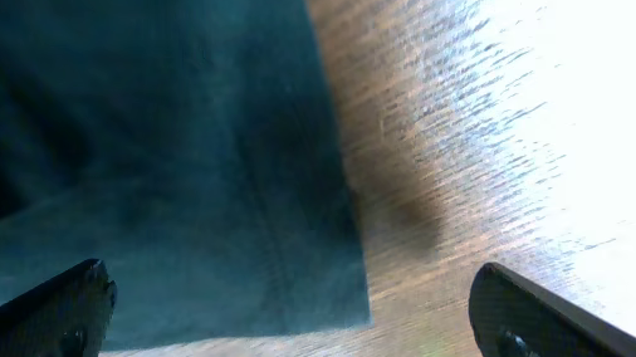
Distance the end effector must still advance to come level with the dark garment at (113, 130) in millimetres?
12 mm
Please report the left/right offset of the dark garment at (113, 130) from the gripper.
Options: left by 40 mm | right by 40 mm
left by 40 mm
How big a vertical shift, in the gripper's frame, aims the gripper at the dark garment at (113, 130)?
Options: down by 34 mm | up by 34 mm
up by 34 mm
